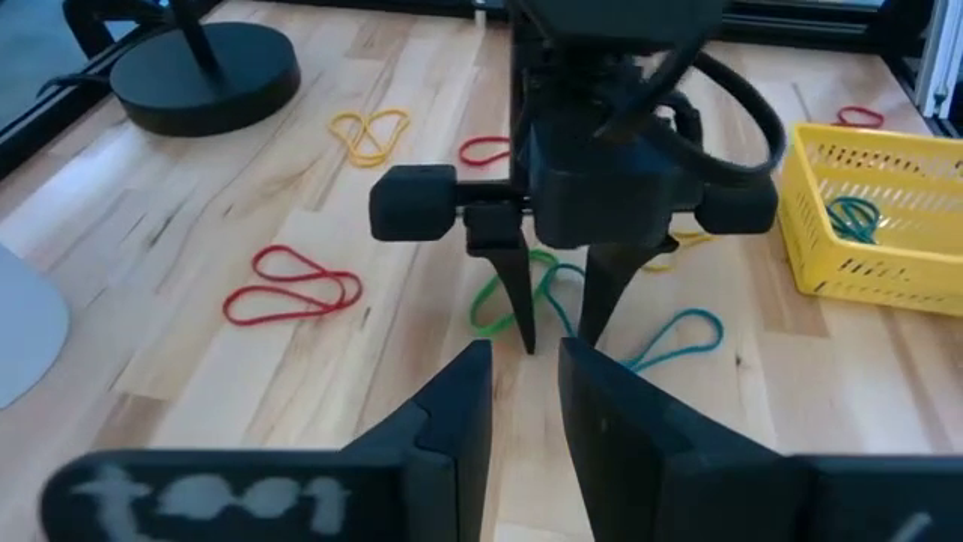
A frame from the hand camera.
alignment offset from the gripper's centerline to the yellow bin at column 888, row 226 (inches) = right: 10.7, down: 1.1
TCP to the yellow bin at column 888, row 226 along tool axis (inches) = 9.2
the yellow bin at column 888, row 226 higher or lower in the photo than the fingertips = higher
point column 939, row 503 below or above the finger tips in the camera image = below
